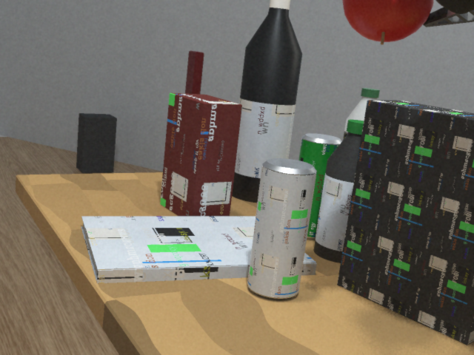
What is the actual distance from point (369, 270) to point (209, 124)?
280 millimetres

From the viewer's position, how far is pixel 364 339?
0.523 metres

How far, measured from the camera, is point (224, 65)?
3901 millimetres

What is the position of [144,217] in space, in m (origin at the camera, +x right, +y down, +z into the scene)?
(-0.117, 0.051, 0.739)

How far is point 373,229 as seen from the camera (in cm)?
59.6

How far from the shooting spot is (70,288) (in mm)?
2251

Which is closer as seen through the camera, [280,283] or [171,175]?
[280,283]

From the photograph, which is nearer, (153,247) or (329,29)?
(153,247)

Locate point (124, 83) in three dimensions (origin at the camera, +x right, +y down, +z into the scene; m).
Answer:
(-0.814, -0.680, 4.248)

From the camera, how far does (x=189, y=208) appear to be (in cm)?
78.2

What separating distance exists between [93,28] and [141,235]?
12.770 feet

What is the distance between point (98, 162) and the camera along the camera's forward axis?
3965 millimetres

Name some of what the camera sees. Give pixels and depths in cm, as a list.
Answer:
- can [281, 228]: 55.9 cm
- bottle [266, 98]: 88.0 cm

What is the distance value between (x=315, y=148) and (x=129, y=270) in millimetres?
291

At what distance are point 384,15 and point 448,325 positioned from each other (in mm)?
291

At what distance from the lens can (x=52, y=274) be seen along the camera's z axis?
92.73 inches

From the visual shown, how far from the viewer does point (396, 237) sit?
577 mm
